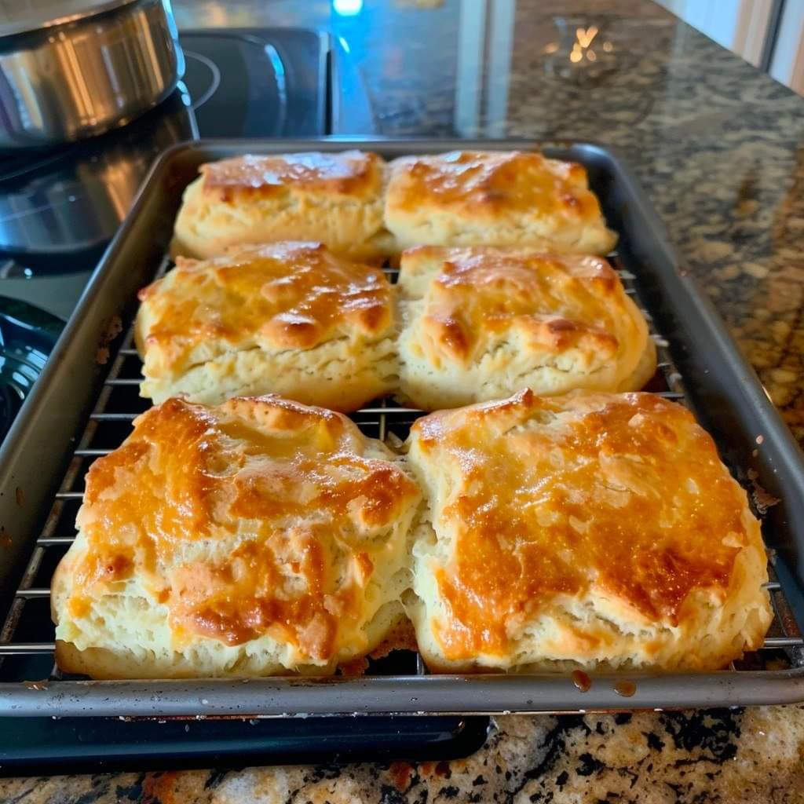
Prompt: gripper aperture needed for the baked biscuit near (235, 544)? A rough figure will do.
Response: 0.09 meters

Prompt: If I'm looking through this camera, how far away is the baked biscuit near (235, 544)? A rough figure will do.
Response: 0.26 meters

